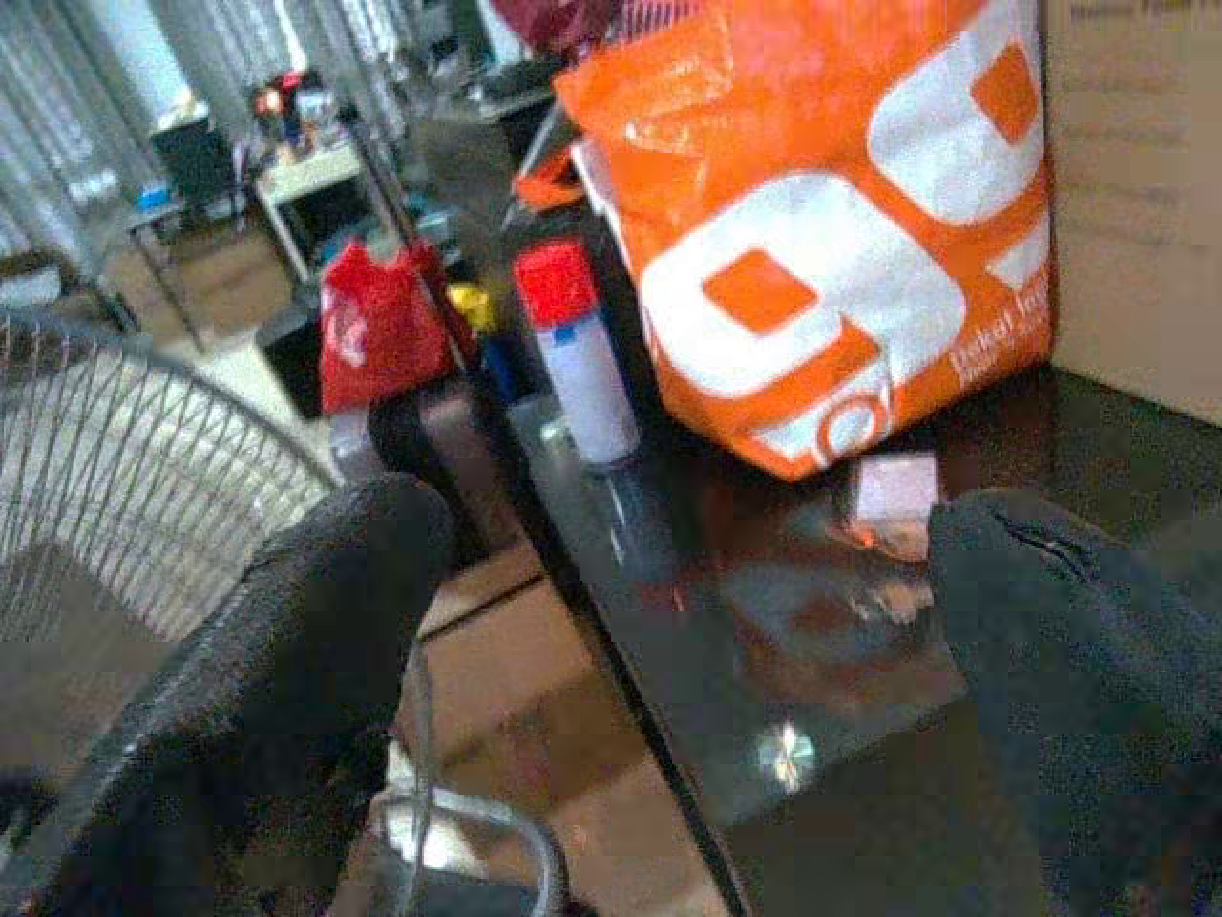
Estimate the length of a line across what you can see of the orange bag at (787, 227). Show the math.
Actual size ≈ 28.6 cm
Edge pixels: (637, 279), (1044, 141)
Size in pixels = sqrt((1044 - 637)^2 + (279 - 141)^2) = 430 px
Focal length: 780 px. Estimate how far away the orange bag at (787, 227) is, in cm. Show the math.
Depth = focal length * actual size / size in pixels = 780 * 28.6 / 430 = 51.9 cm
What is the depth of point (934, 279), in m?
0.524
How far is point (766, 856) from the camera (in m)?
0.398
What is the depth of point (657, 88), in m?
0.478
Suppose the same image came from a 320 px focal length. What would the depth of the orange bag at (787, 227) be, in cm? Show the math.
Depth = focal length * actual size / size in pixels = 320 * 28.6 / 430 = 21.3 cm
